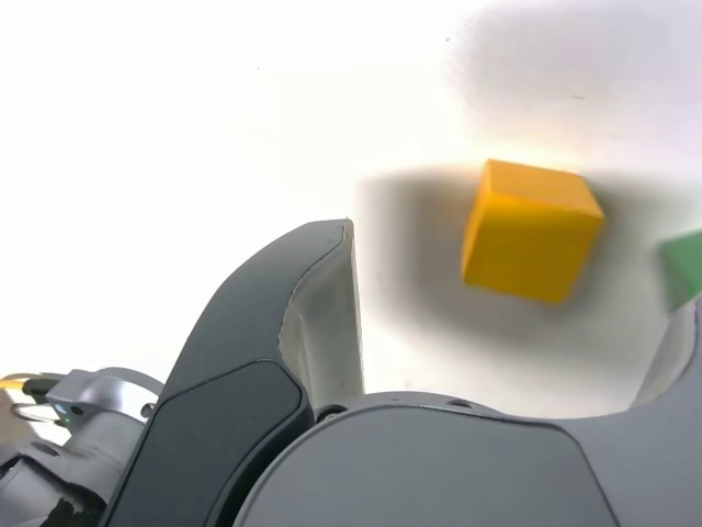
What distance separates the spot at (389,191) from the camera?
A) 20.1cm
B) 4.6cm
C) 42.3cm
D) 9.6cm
A)
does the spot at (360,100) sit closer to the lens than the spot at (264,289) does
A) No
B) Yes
A)
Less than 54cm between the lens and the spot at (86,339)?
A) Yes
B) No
A)
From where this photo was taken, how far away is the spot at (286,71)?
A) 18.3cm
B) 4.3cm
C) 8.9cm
A)
